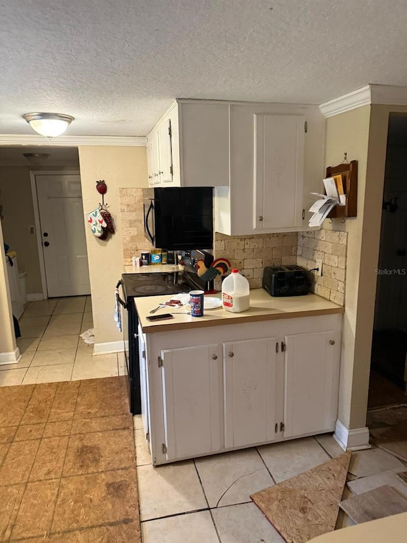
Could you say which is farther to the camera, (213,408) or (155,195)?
(155,195)

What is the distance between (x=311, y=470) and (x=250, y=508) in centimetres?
47

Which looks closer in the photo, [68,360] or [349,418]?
[349,418]

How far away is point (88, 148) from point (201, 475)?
9.40 ft

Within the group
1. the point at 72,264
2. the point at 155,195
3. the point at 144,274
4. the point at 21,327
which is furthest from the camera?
the point at 72,264

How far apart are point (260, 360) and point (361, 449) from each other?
2.85ft

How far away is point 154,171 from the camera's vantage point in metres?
3.17

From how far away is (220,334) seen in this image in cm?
225

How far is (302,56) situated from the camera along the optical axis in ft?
5.00

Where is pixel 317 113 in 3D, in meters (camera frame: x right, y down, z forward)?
(0.72, -1.00, 2.45)

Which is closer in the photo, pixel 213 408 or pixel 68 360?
pixel 213 408

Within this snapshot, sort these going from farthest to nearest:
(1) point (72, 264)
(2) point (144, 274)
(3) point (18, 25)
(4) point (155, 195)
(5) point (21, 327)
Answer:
(1) point (72, 264)
(5) point (21, 327)
(2) point (144, 274)
(4) point (155, 195)
(3) point (18, 25)

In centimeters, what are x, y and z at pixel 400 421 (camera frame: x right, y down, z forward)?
(137, 104, 270)

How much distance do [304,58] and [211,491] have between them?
84.8 inches

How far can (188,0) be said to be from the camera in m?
1.07

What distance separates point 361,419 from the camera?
8.01ft

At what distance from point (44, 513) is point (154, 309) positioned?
3.93 ft

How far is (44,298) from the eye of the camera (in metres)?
6.03

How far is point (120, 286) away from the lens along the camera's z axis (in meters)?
3.72

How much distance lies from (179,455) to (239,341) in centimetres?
76

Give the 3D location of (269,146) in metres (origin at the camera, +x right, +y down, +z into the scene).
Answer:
(0.41, -0.78, 2.41)

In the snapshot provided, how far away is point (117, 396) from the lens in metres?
3.11

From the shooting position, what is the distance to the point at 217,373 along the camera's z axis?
7.46 feet
